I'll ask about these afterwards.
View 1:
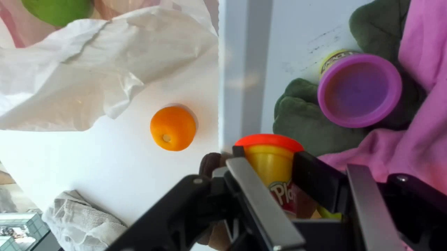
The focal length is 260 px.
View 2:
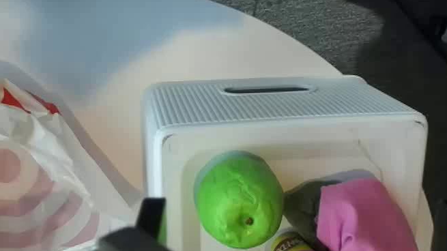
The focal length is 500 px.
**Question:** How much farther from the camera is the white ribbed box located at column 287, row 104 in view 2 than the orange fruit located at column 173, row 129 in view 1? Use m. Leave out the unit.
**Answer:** 0.094

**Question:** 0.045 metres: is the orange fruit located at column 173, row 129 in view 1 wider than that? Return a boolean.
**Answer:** True

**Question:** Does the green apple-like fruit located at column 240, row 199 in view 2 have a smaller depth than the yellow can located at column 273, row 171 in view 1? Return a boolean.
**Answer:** False

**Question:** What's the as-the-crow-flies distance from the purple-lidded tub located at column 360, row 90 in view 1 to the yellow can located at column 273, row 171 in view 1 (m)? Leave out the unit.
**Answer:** 0.088

